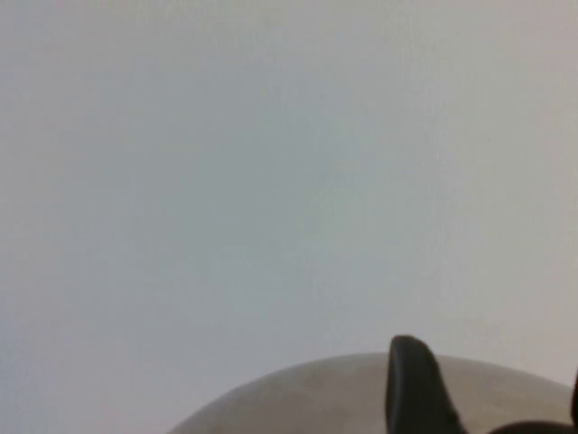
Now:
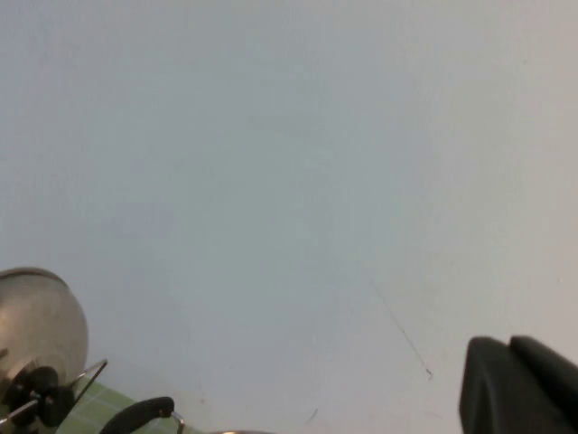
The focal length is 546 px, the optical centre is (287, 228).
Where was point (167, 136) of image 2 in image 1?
[148, 234]
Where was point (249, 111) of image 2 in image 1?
[264, 177]
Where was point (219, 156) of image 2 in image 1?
[228, 252]
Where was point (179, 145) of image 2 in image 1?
[166, 243]
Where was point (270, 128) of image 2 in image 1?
[299, 198]
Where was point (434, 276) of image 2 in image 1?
out of view
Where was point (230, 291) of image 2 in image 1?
out of view
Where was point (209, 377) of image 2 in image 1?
out of view
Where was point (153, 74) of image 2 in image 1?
[116, 147]
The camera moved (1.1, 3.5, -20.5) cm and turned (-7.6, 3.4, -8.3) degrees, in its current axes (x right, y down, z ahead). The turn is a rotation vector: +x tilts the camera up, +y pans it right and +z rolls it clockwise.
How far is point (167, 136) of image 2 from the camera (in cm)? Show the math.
Match in image 1: (148, 234)
Lens distortion: small
Without the rotation = (148, 234) rotated by (7.6, -3.4, 8.3) degrees = (117, 138)
Disparity in x = 117 - 167 = -50 px
Pixels from centre = 117 - 287 = -170 px
Depth = (focal length × move right - pixels from centre × move ahead) / disparity = (546 × 1.1 - (-170) × (-20.5)) / (-50) = (600.6 - 3485) / (-50) = -2884.4 / (-50) = 57.7 cm
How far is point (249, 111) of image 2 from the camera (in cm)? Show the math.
Match in image 1: (264, 177)
Lens distortion: small
Without the rotation = (264, 177) rotated by (7.6, -3.4, 8.3) degrees = (244, 97)
Disparity in y = 97 - 111 = -14 px
Pixels from centre = 97 - 228 = -131 px
Depth = (focal length × move down - pixels from centre × move ahead) / disparity = (546 × 3.5 - (-131) × (-20.5)) / (-14) = (1911 - 2685.5) / (-14) = -774.5 / (-14) = 55.3 cm
